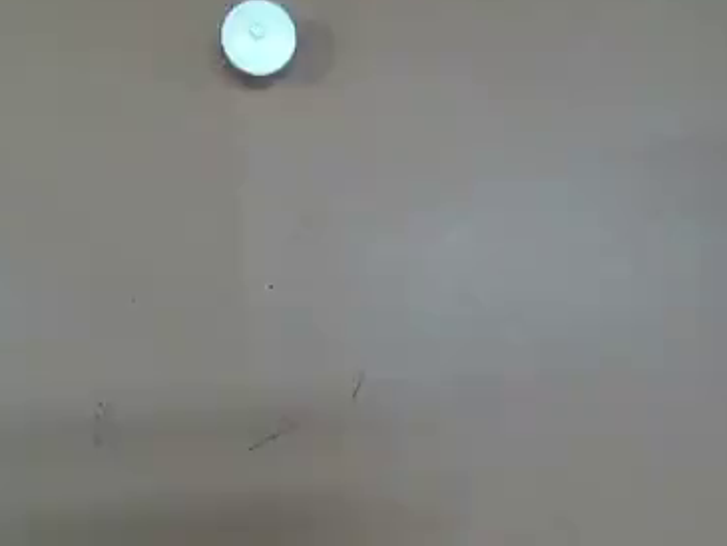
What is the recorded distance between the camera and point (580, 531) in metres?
0.560

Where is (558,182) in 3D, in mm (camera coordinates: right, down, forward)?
(145, -66, 579)

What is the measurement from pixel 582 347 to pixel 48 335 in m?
0.400

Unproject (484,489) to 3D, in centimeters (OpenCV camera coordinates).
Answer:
(9.1, 16.2, 56.4)

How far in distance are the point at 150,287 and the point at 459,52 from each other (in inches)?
11.37

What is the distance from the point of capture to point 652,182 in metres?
0.577

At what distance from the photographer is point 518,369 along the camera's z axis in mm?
570

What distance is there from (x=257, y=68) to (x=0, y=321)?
0.269 meters

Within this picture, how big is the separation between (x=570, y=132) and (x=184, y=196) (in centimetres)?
29.1

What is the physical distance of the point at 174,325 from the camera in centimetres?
57.8

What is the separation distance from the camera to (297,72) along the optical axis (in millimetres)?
589

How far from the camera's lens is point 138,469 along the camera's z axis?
57.2cm

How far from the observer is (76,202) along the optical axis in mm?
586

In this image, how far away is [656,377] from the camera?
567 mm

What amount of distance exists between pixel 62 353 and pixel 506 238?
343 mm

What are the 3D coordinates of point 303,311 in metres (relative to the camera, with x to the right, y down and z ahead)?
(-0.044, 0.030, 0.577)

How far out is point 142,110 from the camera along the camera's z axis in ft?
1.935

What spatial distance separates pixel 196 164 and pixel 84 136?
0.086m
